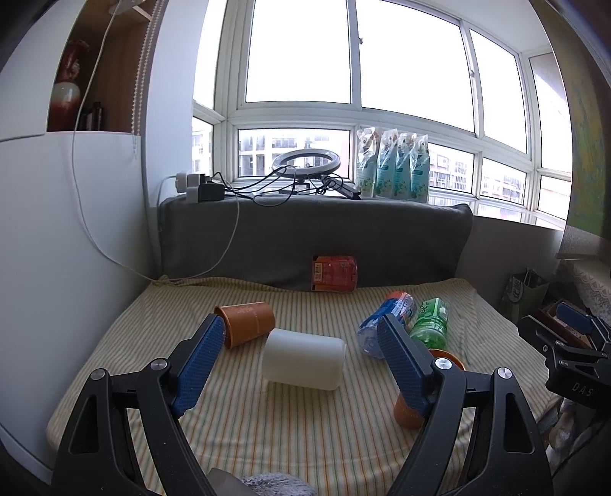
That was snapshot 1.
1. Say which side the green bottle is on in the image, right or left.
right
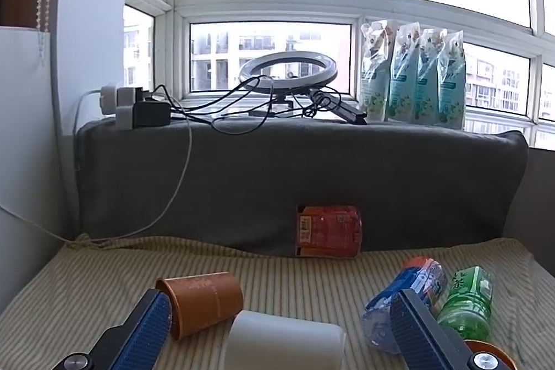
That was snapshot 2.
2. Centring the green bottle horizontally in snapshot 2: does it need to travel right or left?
left
